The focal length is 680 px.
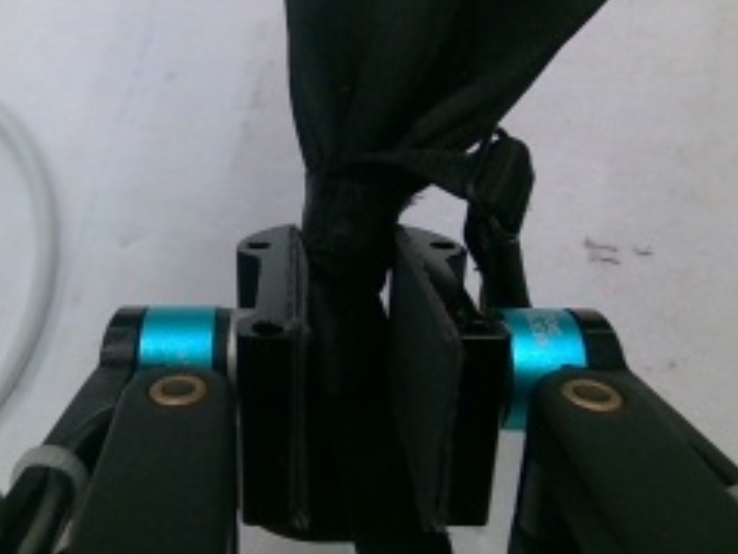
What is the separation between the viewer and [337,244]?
90mm

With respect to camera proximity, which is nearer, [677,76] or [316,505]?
[316,505]

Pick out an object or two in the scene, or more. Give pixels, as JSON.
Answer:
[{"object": "black bow tie", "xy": [415, 66]}]

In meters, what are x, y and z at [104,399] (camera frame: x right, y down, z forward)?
(-0.030, 0.014, 0.075)

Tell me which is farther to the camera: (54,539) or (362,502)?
(362,502)

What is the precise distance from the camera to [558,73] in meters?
0.19

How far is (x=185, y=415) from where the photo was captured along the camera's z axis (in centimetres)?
6.6

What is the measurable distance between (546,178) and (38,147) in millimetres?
145

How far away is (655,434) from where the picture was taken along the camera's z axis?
0.07m

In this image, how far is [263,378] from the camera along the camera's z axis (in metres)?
0.08

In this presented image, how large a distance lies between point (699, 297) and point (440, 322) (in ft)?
0.39

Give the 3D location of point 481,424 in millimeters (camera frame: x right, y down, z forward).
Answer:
(12, 16, 77)

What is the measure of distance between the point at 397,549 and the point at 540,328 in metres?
0.04

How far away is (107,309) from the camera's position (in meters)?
0.18

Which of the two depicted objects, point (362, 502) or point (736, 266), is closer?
point (362, 502)

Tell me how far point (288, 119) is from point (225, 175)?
0.02 meters

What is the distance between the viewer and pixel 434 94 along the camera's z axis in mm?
83

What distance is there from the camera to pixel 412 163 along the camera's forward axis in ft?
0.27
